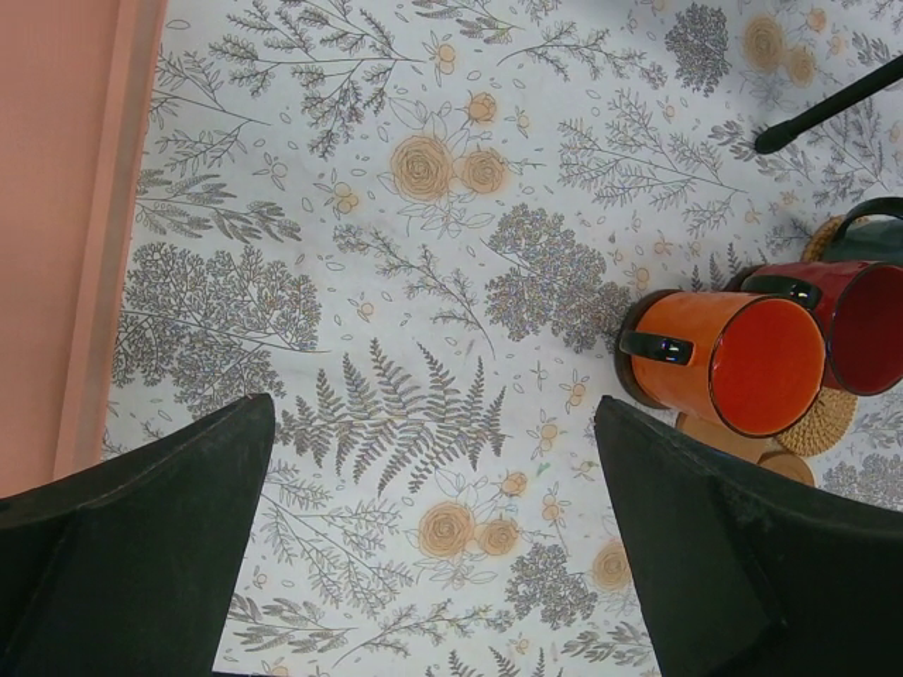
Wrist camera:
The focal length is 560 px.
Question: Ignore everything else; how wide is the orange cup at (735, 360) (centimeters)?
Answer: I'd say 7.8 centimeters.

